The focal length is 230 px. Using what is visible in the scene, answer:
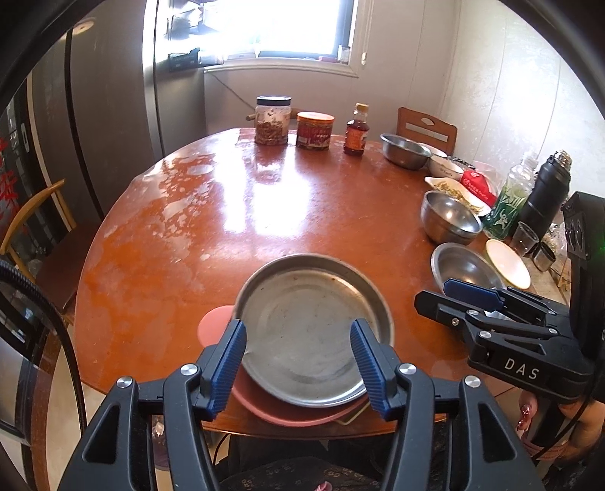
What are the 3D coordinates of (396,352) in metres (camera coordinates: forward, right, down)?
(0.216, 0.101, 0.094)

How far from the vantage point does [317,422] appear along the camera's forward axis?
13.5cm

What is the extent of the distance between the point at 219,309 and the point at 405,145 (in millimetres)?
709

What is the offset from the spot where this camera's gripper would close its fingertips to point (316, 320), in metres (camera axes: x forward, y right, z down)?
(0.075, 0.015, 0.017)

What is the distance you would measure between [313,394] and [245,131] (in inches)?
30.56

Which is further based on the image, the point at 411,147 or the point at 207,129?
the point at 207,129

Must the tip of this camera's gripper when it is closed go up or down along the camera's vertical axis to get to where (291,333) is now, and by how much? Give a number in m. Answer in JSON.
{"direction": "down", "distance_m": 0.025}

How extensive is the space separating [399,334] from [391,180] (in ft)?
1.308

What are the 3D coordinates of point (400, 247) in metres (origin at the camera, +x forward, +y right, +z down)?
(0.332, 0.153, -0.025)

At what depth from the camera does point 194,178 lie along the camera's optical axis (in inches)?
16.57

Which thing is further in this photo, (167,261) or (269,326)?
(167,261)

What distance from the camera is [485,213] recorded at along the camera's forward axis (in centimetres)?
41.6

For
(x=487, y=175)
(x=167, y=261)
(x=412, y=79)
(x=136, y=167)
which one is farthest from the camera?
(x=412, y=79)

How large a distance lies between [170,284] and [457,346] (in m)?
0.353

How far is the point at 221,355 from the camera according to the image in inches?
3.41

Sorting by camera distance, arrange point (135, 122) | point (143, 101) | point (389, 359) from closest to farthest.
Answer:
point (389, 359) < point (143, 101) < point (135, 122)

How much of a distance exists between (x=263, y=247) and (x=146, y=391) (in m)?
0.246

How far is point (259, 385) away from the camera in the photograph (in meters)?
0.148

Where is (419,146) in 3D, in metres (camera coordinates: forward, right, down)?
(0.592, 0.376, -0.369)

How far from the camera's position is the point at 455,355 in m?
0.213

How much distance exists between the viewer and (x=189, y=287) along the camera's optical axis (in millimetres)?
245

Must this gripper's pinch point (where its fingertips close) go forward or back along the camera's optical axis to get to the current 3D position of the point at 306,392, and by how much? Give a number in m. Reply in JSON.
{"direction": "forward", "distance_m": 0.031}

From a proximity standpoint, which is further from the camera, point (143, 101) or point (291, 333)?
point (143, 101)

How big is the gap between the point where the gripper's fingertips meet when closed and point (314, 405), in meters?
0.066

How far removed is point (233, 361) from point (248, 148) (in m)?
0.583

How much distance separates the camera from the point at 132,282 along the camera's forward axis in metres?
0.238

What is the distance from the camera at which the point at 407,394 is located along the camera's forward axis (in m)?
0.064
